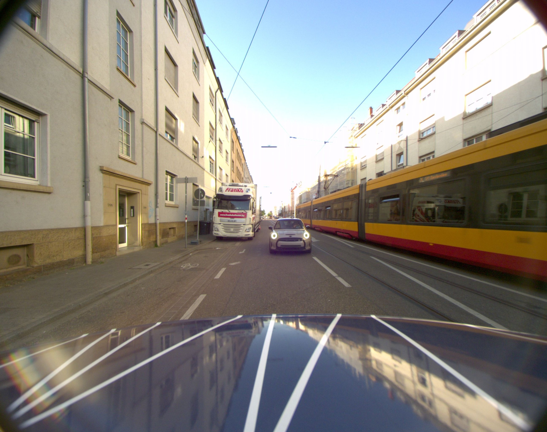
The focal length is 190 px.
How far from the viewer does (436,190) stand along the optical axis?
18.7 feet

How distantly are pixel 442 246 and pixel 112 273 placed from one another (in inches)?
367

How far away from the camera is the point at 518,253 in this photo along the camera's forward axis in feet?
12.4

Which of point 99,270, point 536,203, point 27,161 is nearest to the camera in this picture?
point 536,203

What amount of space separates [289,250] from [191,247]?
548 cm

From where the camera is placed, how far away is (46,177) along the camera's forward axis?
4.59 m

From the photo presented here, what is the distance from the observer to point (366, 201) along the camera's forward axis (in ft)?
31.9

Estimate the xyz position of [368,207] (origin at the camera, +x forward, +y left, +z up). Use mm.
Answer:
(9275, -4556, 498)

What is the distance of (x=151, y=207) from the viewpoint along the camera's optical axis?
8809 mm

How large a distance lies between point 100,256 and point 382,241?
1034 centimetres

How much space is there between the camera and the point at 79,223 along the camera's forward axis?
5.39 meters

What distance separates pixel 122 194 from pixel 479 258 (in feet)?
35.6

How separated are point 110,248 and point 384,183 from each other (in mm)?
10691

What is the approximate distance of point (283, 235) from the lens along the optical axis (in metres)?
7.64

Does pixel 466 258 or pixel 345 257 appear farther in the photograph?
pixel 345 257

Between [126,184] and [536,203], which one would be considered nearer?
[536,203]

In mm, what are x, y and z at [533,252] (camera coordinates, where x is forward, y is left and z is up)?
(3579, -4821, -641)

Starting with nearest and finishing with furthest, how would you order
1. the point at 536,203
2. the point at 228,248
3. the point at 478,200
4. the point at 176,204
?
the point at 536,203 → the point at 478,200 → the point at 228,248 → the point at 176,204

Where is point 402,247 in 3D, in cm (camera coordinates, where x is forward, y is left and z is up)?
(705, -468, -108)

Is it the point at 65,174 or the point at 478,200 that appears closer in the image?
the point at 65,174

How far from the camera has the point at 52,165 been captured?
474cm

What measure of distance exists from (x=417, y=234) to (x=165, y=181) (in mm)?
11724

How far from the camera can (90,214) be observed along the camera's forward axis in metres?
5.79
